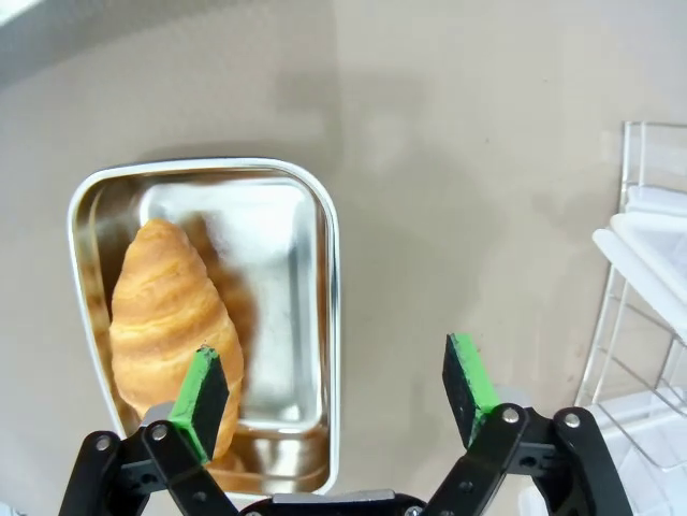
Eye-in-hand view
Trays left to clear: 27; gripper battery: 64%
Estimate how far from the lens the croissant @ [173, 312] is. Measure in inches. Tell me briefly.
The camera is 6.7 inches from the croissant @ [173, 312].

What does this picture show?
A gripper with green-edged fingertips reaches over a pale surface, near a shiny metal tray holding a croissant, with a white wire rack at the right.

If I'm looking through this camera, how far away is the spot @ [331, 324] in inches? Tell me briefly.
8.4 inches.

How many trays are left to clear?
27 trays

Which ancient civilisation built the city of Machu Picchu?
The Inca civilisation built Machu Picchu.

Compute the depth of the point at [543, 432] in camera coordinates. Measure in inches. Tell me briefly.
Depth: 3.4 inches.

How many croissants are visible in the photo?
One croissant

